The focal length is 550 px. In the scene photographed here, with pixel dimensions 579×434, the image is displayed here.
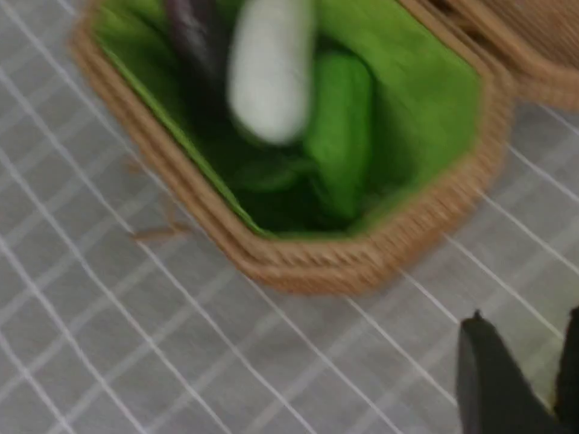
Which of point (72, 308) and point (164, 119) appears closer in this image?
point (164, 119)

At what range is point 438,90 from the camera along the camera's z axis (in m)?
0.306

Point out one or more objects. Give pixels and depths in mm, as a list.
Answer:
- light green toy gourd [339, 132]: 335 mm

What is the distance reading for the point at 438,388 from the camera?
35.0 cm

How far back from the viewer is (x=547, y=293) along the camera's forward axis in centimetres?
35.2

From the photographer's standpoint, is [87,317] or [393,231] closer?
[393,231]

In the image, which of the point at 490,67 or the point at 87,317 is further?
the point at 87,317

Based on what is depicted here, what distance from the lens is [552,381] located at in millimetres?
339

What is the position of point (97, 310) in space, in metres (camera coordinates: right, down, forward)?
(-0.138, 0.068, 0.400)

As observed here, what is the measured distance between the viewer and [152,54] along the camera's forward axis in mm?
347

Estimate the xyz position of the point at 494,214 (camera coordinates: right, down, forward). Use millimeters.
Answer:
(141, -1, 372)

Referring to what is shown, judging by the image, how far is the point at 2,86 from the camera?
465mm

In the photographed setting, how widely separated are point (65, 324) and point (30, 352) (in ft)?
0.102

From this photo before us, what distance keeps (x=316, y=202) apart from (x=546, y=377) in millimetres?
183

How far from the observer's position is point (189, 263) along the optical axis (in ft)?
1.302

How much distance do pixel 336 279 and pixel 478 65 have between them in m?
0.127

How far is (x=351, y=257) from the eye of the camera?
0.251 metres

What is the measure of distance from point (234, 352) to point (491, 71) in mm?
240
